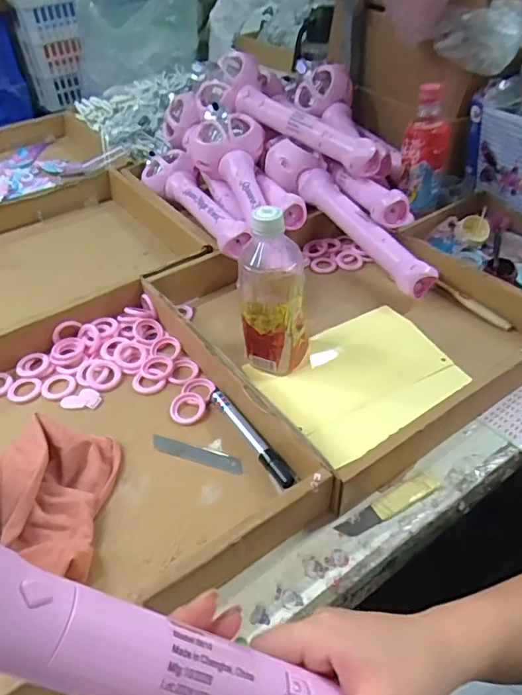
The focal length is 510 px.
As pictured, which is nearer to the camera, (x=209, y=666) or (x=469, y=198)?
(x=209, y=666)

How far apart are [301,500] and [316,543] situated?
55 millimetres

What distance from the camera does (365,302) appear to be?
0.665 m

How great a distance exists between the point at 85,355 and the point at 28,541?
242 mm

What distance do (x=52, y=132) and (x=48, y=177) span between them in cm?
24.0

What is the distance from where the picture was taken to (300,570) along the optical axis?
41.5cm

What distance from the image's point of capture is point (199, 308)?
2.219ft

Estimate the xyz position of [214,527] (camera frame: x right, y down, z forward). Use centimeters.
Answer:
(-4.0, 15.6, 43.7)

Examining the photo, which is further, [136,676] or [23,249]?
[23,249]

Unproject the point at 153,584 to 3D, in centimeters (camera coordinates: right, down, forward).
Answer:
(-8.7, 19.2, 40.9)

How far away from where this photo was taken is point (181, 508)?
457 mm

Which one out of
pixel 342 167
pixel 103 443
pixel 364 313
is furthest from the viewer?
pixel 342 167

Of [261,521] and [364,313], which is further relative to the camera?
[364,313]

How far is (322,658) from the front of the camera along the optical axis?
265 millimetres

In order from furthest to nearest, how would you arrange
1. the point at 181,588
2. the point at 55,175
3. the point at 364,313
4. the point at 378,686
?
the point at 55,175 → the point at 364,313 → the point at 181,588 → the point at 378,686

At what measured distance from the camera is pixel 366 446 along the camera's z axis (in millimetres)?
502

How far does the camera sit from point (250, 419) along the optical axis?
0.509 m

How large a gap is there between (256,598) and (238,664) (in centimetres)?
17.5

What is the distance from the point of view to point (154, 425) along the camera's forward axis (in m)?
0.529

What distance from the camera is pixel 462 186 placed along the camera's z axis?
821 millimetres

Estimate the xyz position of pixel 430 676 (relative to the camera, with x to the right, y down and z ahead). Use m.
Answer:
(0.087, 0.169, 0.260)

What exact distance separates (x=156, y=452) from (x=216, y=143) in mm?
470

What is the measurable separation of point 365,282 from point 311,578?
1.392 feet
